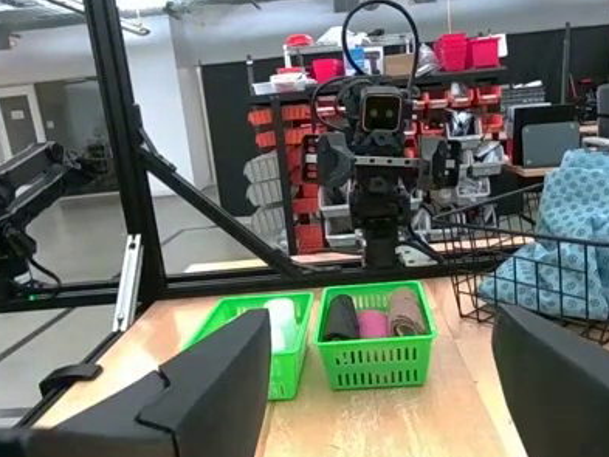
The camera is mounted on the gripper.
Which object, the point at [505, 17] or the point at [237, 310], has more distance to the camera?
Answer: the point at [505, 17]
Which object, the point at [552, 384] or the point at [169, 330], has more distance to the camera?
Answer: the point at [169, 330]
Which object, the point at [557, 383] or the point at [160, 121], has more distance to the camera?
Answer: the point at [160, 121]
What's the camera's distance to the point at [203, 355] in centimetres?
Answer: 8.0 centimetres
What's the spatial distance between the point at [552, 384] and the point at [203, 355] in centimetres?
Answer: 5.7 centimetres
